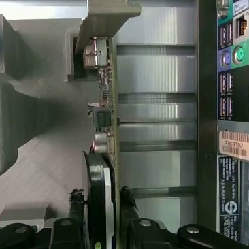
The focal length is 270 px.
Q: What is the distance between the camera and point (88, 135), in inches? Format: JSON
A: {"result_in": 8.4}
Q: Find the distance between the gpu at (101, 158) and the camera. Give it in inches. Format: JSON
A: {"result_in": 5.7}
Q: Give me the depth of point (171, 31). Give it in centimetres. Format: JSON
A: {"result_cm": 22.6}
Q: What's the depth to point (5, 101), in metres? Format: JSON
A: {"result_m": 0.072}
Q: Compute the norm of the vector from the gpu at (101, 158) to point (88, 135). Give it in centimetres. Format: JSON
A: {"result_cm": 7.1}
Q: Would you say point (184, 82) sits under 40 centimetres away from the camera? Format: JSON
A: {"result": true}
